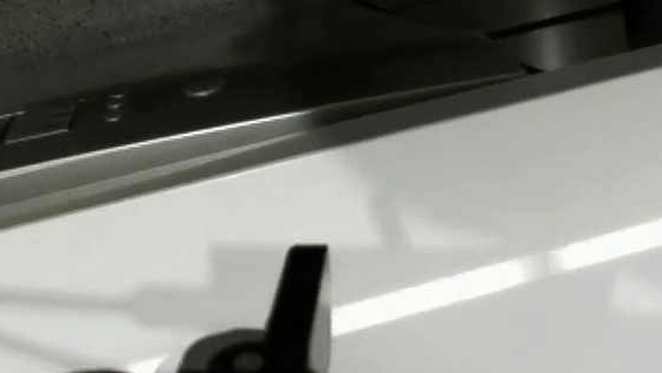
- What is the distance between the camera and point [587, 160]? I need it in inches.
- 13.5 inches
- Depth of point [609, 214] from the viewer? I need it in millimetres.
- 352 millimetres
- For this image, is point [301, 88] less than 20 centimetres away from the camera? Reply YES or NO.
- NO
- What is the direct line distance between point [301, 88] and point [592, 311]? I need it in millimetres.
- 160 millimetres
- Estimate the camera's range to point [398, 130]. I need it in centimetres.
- 33.4 centimetres
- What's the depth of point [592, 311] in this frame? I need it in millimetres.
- 363 millimetres
